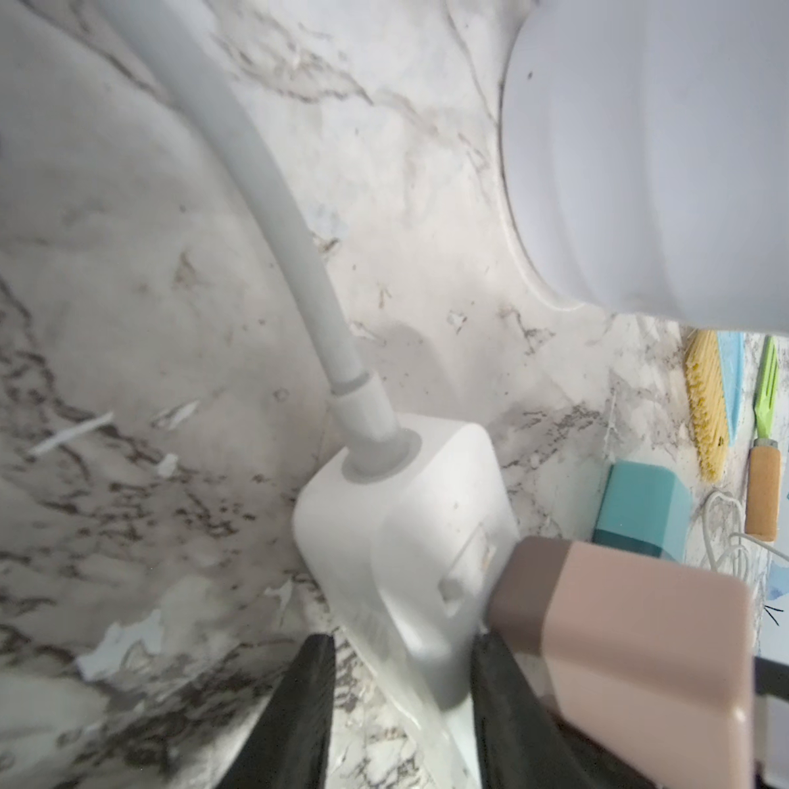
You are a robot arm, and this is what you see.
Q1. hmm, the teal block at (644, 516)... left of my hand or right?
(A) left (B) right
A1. (B)

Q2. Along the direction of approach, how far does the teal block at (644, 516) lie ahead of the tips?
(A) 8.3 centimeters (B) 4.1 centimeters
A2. (A)

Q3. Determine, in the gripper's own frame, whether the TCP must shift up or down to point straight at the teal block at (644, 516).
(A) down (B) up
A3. (A)

